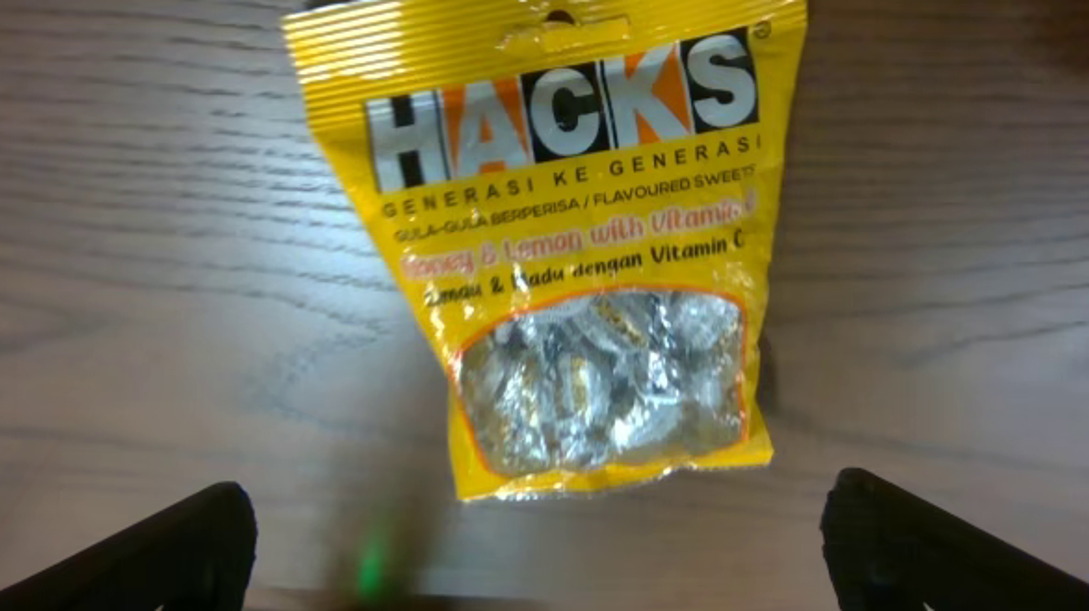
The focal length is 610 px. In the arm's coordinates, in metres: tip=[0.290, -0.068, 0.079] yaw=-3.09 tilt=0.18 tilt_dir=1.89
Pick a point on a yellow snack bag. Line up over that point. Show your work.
Yellow snack bag: pixel (547, 103)
Going straight down, the gripper lands at: (516, 288)
Error right in the image ~ 0.007 m
Error up in the image ~ 0.042 m
Image right, in the arm's axes = (cos(yaw), sin(yaw)) = (cos(-3.09), sin(-3.09)) = (-0.999, -0.052)
Image up, in the arm's axes = (-sin(yaw), cos(yaw)) = (0.052, -0.999)
Move = error right * image right + error up * image up = 0.007 * (-0.999, -0.052) + 0.042 * (0.052, -0.999) = (-0.005, -0.042) m
New position = tip + move = (0.290, -0.068) + (-0.005, -0.042) = (0.285, -0.110) m
Distance to move = sqrt((-0.005)**2 + (-0.042)**2) = 0.042 m
Lined up before the move (within 0.02 m)? 0.042 >= 0.02, so no
